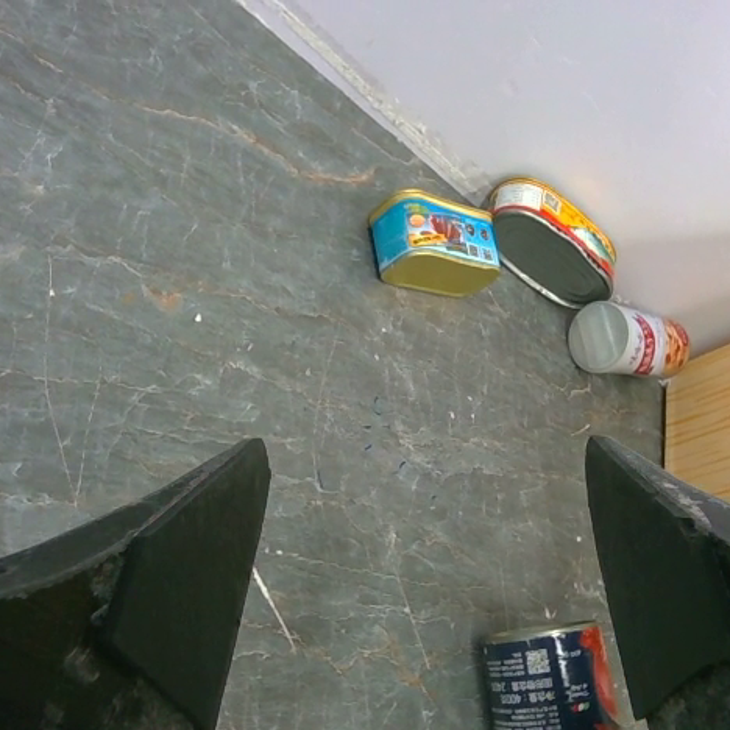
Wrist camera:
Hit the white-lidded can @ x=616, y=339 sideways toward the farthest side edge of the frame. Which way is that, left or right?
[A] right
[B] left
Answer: B
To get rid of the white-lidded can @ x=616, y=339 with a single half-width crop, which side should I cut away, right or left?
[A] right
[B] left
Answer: A
